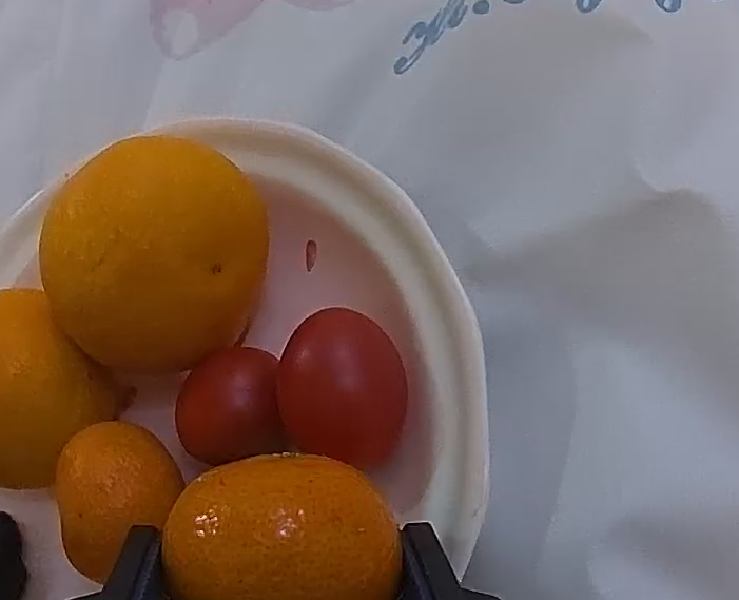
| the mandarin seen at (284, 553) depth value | 94 mm. |
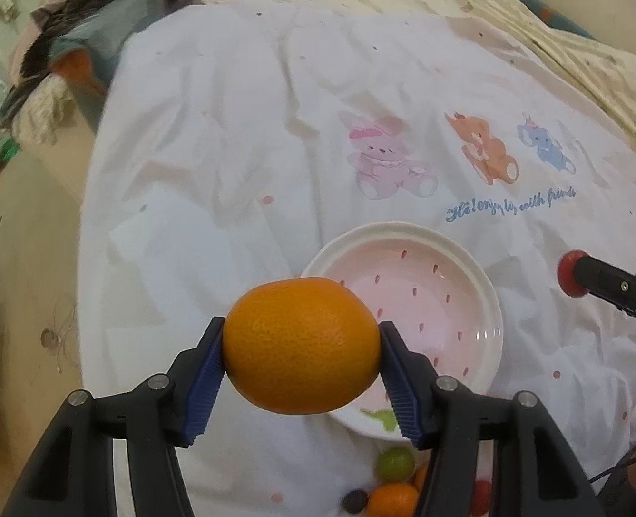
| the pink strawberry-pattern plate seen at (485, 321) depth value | 245 mm. |
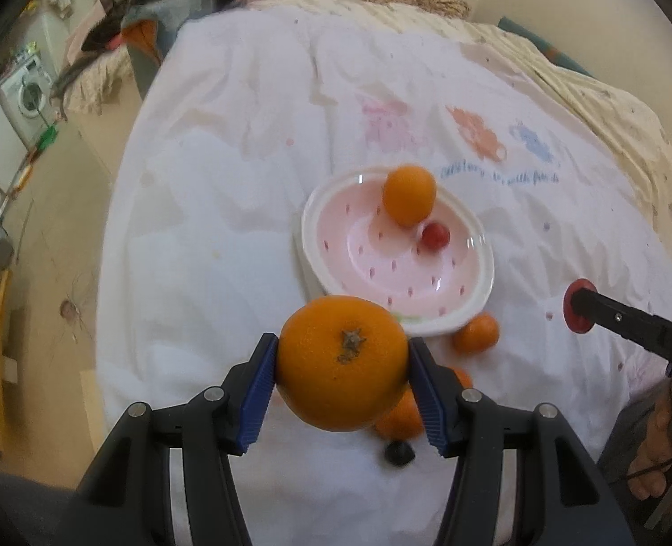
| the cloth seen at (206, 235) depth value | 226 mm. |
